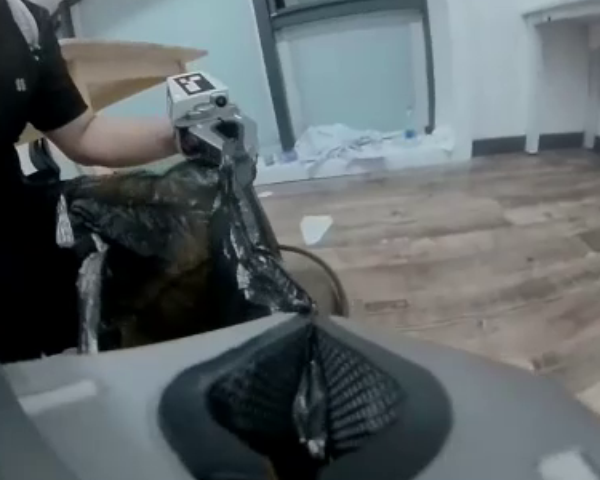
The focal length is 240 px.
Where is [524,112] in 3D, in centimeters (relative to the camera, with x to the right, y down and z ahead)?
(124.9, -65.4, 89.9)

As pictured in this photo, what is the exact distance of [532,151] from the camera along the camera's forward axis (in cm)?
97.7

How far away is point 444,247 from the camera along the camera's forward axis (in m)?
0.63

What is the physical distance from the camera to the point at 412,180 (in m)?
1.02

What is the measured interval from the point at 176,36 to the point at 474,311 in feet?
6.88

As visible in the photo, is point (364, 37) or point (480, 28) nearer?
point (480, 28)

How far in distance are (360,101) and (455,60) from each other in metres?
0.62

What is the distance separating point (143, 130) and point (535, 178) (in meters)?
1.42

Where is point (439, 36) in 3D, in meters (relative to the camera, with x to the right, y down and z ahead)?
(0.728, -1.037, 0.856)

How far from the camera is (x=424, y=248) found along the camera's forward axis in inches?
25.49

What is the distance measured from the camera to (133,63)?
63.6 centimetres

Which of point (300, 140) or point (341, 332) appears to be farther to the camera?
point (300, 140)

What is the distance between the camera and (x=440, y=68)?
0.96m

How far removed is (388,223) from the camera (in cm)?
79.1

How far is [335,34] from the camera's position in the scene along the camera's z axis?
1.09 m

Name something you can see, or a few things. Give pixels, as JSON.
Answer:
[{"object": "bag", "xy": [152, 236]}]

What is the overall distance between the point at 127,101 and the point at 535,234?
2.55 m

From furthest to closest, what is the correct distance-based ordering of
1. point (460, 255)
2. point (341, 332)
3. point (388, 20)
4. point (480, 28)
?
point (388, 20)
point (480, 28)
point (460, 255)
point (341, 332)
